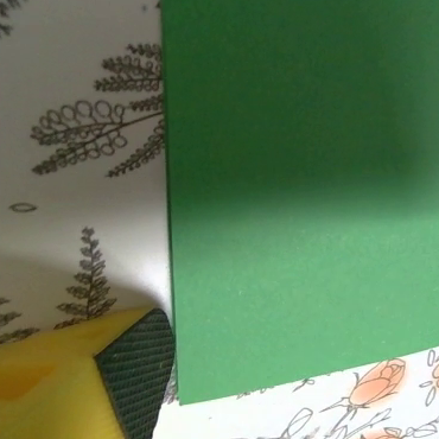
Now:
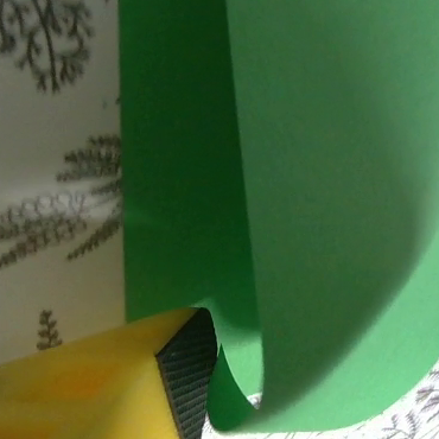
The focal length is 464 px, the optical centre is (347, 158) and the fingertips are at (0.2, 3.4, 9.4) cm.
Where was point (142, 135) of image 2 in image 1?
[187, 49]
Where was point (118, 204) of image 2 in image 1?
[159, 124]
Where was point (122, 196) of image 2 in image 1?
[164, 116]
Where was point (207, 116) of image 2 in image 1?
[258, 34]
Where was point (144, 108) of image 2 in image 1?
[187, 16]
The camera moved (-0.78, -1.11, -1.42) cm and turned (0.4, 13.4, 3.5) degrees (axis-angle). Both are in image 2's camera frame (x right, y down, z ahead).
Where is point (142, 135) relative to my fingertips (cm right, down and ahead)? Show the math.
In image 1: (187, 49)
Lens distortion: small
Corrected for the turn = (187, 49) rotated by (-0.4, -13.4, -3.5) degrees = (45, 54)
Disparity in x = 45 − 142 = -97 px
Pixels from centre = 45 − 347 = -302 px
Depth = (focal length × move right − pixels from centre × move ahead) / disparity = (464 × (-0.78) − (-302) × (-1.42)) / (-97) = (-361.92 − 428.84) / (-97) = -790.76 / (-97) = 8.2 cm
Right of the camera = (x − centre x) × depth / focal length = (142 − 347) × 8.2 / 464 = -3.6 cm
Down from the camera = (y − centre y) × depth / focal length = (135 − 158) × 8.2 / 464 = -0.4 cm
From the fingertips = (right, down, depth) − fingertips = (-3.6, -0.4, 8.2) − (0.2, 3.4, 9.4) = (-3.8, -3.8, -1.2) cm
Between the fingers? no
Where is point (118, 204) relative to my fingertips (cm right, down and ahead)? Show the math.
In image 1: (159, 124)
Lens distortion: small
Corrected for the turn = (159, 124) rotated by (-0.4, -13.4, -3.5) degrees = (15, 140)
Disparity in x = 15 − 118 = -103 px
Pixels from centre = 15 − 347 = -332 px
Depth = (focal length × move right − pixels from centre × move ahead) / disparity = (464 × (-0.78) − (-332) × (-1.42)) / (-103) = (-361.92 − 471.44) / (-103) = -833.36 / (-103) = 8.1 cm
Right of the camera = (x − centre x) × depth / focal length = (118 − 347) × 8.1 / 464 = -4.0 cm
Down from the camera = (y − centre y) × depth / focal length = (204 − 158) × 8.1 / 464 = 0.8 cm
From the fingertips = (right, down, depth) − fingertips = (-4.0, 0.8, 8.1) − (0.2, 3.4, 9.4) = (-4.2, -2.6, -1.3) cm
Between the fingers? no
